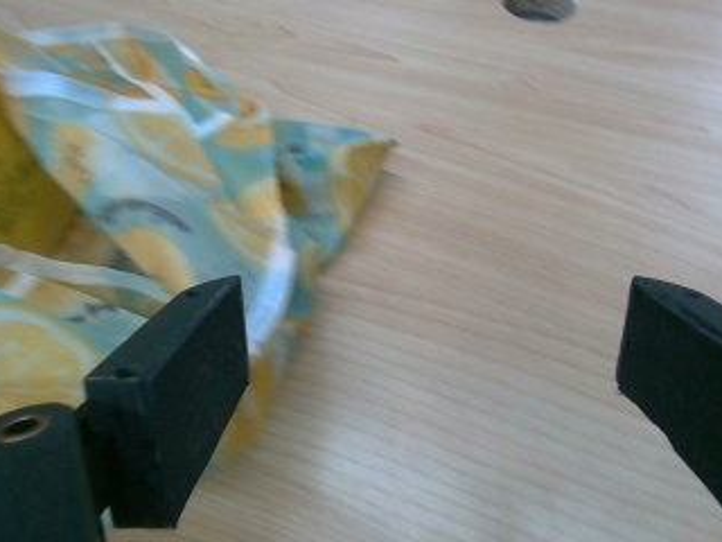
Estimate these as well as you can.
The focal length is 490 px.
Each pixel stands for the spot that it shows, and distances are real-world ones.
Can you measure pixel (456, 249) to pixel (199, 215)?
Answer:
Best guess: 105 mm.
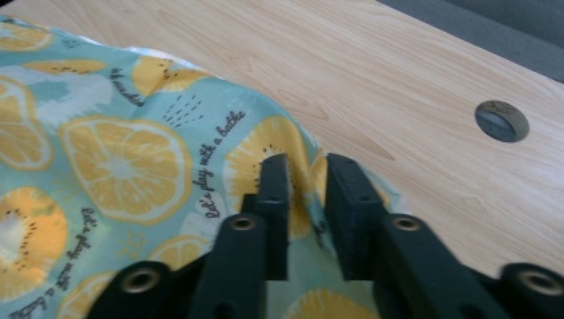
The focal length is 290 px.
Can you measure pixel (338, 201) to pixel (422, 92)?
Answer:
Best guess: 256 mm.
